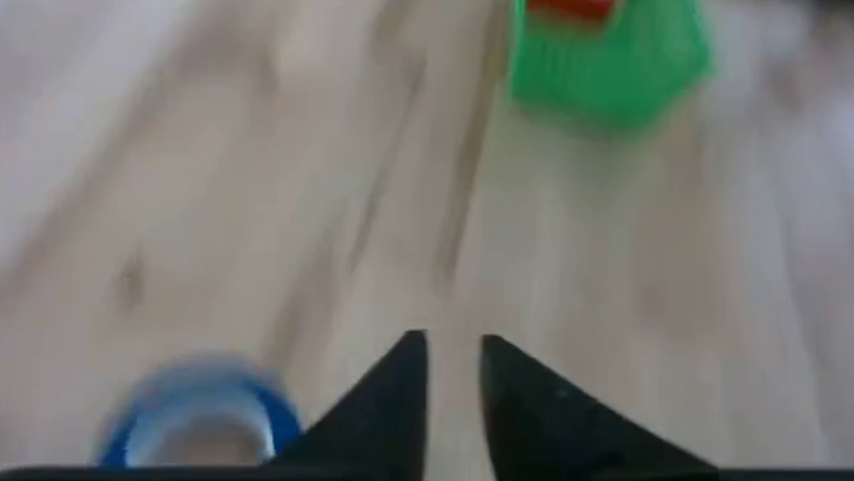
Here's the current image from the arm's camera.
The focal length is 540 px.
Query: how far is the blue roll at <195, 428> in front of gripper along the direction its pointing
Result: 0.073 meters.
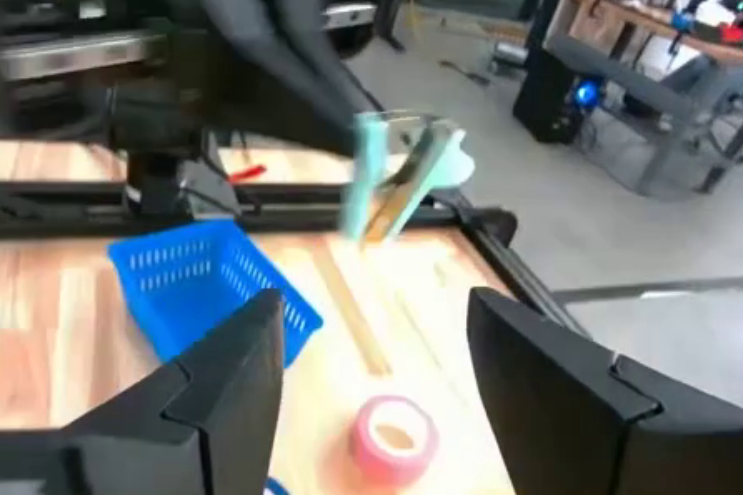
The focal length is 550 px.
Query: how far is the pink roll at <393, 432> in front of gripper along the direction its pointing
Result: 0.225 meters.
